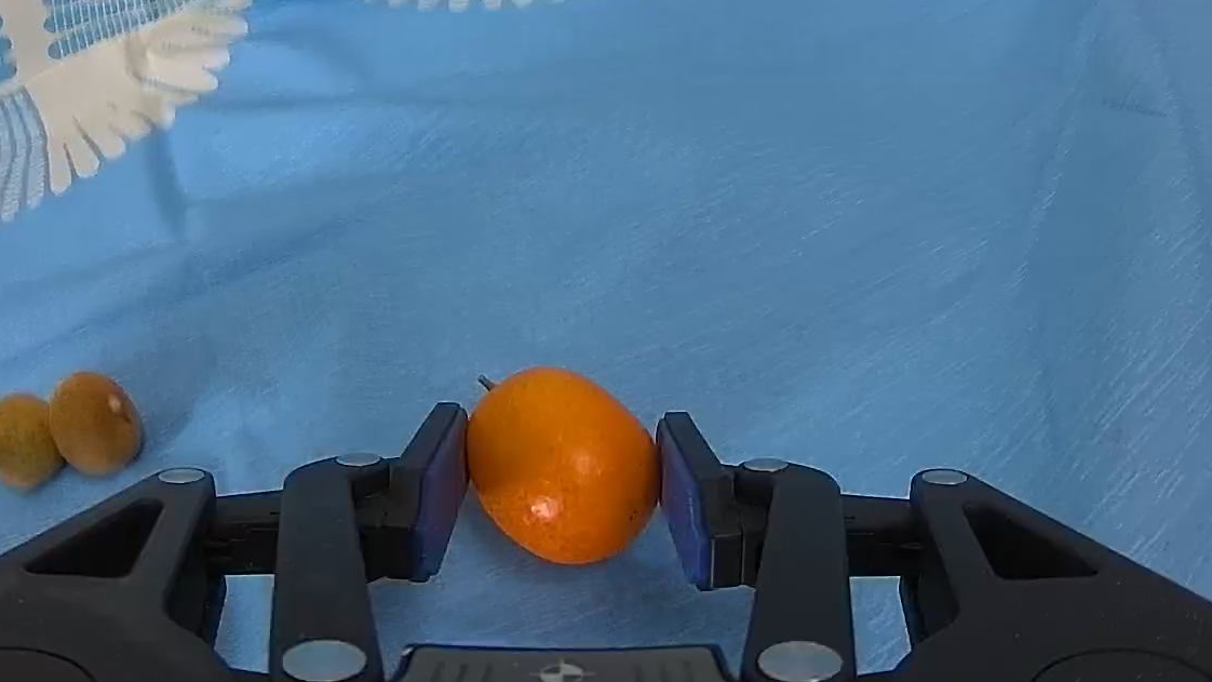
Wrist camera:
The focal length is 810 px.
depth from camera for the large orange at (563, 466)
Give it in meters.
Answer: 0.121
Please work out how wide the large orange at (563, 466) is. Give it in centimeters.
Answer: 3.4
